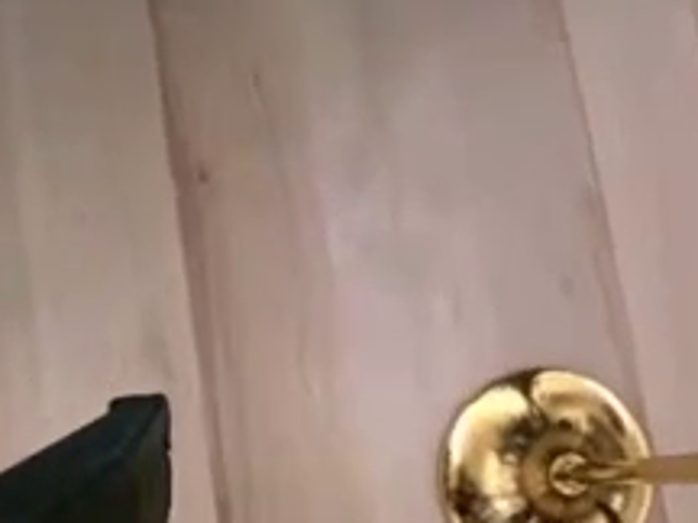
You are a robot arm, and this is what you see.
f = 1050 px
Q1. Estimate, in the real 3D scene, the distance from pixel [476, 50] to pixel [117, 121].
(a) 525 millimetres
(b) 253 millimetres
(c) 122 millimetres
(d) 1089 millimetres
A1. c

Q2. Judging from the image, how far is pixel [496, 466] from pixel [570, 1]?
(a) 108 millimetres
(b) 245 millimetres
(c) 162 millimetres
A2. c

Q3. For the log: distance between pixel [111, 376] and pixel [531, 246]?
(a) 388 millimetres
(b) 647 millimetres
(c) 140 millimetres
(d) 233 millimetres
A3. c

